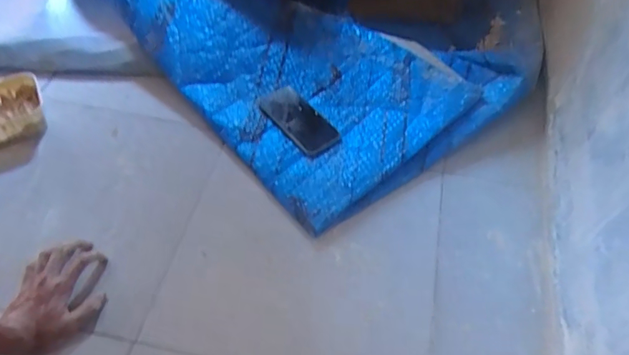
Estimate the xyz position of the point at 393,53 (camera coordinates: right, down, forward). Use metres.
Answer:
(0.163, -0.256, 0.946)

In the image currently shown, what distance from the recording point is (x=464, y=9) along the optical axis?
1092mm

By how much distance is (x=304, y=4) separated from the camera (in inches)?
39.60

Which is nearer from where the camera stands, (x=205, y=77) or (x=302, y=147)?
(x=302, y=147)

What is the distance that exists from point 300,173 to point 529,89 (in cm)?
48.0

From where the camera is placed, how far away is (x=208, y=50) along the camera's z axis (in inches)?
36.40

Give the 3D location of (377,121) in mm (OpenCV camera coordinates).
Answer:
(118, -105, 859)

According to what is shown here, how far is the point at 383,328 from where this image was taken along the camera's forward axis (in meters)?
0.65

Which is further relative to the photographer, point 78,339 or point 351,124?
point 351,124

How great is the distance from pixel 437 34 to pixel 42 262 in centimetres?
87.1

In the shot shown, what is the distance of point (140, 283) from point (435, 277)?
1.465 feet

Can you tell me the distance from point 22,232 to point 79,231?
84 millimetres

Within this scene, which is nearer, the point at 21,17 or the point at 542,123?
the point at 542,123

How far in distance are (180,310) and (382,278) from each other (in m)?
0.30

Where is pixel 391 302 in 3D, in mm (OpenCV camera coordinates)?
(113, 182, 668)

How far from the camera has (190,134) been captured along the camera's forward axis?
859mm

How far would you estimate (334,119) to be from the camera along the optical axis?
876 mm

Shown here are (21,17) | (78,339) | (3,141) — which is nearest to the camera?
(78,339)

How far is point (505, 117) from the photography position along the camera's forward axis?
2.854 ft

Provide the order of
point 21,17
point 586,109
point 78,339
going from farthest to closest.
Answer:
point 21,17, point 586,109, point 78,339

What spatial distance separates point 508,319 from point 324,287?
10.58 inches

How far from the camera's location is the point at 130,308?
65.9 centimetres

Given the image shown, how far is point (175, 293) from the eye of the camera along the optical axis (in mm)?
678
